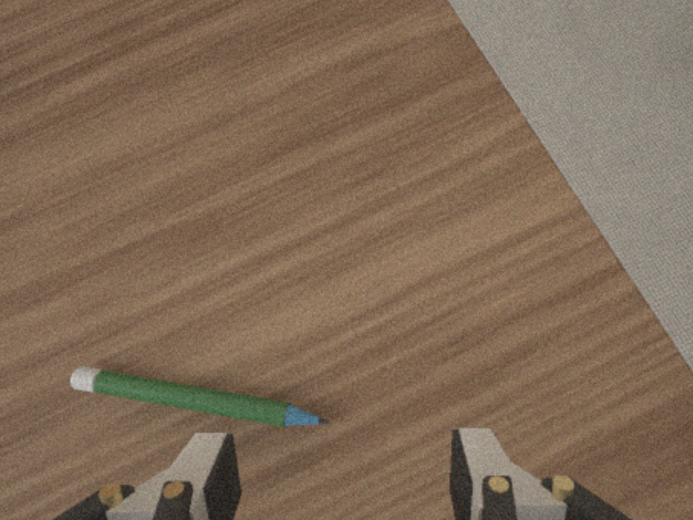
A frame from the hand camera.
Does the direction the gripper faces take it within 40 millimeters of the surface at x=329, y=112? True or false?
False.
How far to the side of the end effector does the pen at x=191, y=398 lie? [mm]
71 millimeters to the left.
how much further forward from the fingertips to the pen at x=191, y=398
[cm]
6.3 centimeters.
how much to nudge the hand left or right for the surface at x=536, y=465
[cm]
7.8 centimeters to the right.
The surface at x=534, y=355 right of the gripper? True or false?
True.
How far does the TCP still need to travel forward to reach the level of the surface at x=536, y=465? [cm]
4.8 centimeters.
